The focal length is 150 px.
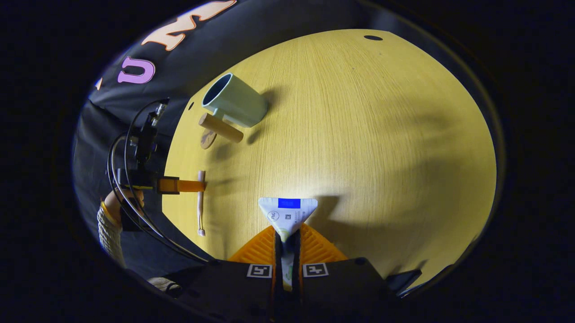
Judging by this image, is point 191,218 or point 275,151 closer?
point 275,151

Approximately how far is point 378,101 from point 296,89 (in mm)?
146

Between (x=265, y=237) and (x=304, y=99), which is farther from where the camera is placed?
(x=304, y=99)

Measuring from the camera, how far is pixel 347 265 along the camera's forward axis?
59 millimetres

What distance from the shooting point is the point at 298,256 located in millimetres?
80

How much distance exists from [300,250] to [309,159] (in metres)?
0.13

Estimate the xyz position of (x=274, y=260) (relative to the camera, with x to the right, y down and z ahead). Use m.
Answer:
(-0.009, 0.072, 0.076)

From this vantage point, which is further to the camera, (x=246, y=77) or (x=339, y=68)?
(x=246, y=77)

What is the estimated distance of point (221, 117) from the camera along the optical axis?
19.7 centimetres

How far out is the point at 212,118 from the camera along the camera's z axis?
0.18 meters

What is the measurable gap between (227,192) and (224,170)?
0.170ft

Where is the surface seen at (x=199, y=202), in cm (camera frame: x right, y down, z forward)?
(-20.6, 9.8, 28.6)

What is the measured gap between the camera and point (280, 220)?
0.11 meters

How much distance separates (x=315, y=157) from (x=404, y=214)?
5.46 inches

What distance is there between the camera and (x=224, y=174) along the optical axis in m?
0.27

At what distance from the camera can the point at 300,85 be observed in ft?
0.75

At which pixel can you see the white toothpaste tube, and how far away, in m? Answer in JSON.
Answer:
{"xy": [287, 213], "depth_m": 0.117}

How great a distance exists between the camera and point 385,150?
13.9cm
